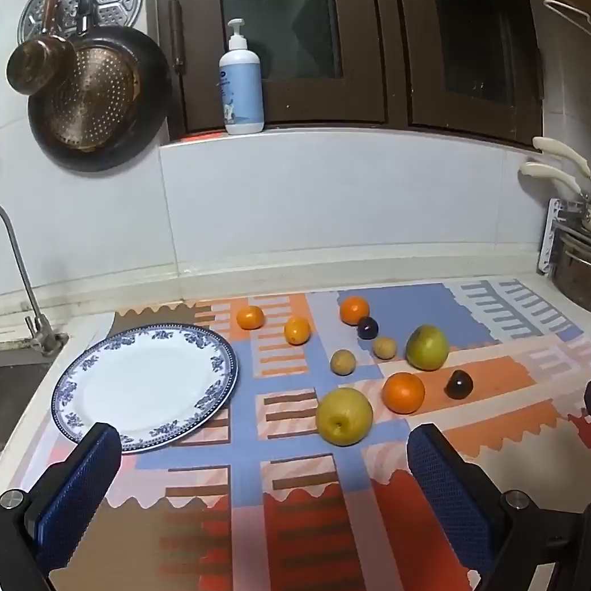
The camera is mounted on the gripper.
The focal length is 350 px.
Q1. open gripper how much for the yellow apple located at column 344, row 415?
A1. 1.9 inches

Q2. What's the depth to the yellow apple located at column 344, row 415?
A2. 10.4 inches

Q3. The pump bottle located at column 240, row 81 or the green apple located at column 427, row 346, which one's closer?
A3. the green apple

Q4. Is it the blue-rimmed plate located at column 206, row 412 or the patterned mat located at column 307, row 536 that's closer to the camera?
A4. the patterned mat

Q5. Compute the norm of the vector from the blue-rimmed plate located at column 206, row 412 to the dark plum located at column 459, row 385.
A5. 9.7 inches

